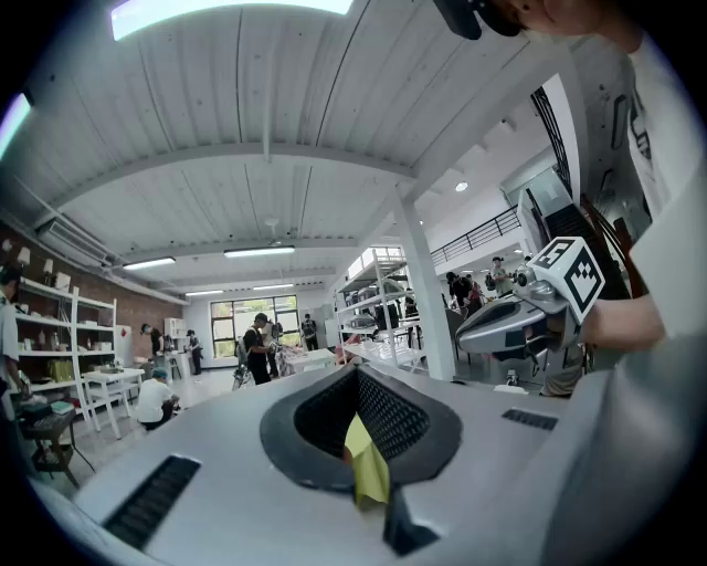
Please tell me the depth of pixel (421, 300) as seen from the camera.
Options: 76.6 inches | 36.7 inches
76.6 inches
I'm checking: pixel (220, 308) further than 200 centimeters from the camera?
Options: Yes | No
Yes
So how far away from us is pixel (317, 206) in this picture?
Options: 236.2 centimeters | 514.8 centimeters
236.2 centimeters
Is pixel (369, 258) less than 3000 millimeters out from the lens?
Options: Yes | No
No
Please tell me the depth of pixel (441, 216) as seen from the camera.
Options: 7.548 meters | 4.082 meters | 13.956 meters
7.548 meters
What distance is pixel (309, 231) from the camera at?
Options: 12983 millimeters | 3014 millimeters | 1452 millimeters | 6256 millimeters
3014 millimeters
